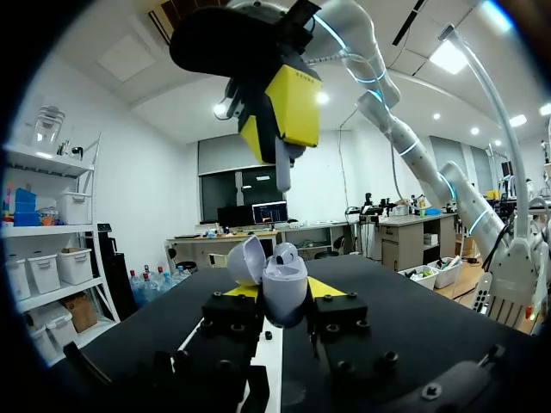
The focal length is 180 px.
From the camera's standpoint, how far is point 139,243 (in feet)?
5.540

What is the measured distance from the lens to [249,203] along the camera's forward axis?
311.8cm

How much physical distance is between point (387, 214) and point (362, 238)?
25.98 inches

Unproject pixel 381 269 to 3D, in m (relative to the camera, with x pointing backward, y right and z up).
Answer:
(-0.468, 0.295, -0.180)

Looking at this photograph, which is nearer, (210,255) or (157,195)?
(210,255)

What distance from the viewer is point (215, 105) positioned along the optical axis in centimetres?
199.8

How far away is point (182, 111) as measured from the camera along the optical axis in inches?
75.39

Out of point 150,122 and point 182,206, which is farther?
point 182,206

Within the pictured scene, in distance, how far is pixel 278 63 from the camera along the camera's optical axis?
0.069m

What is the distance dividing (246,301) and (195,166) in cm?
349.0

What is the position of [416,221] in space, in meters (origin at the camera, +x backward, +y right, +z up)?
(-1.520, 1.376, -0.119)

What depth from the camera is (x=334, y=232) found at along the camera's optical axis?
2.646 m

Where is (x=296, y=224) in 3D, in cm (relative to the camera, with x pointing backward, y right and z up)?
(-245.5, 17.2, -19.0)

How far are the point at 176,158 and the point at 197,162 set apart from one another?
44.0 cm

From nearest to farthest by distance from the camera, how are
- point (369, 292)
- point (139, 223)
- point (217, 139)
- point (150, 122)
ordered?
point (369, 292) < point (139, 223) < point (150, 122) < point (217, 139)

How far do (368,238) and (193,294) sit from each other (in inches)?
97.37

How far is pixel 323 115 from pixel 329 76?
973 mm

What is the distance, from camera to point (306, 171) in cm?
298.4

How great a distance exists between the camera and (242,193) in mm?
3128

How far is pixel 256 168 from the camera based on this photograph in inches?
123.77

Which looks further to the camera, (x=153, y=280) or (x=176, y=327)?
(x=153, y=280)

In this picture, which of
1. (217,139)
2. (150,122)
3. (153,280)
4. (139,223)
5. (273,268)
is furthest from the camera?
(217,139)

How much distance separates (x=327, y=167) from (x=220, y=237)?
2.042m
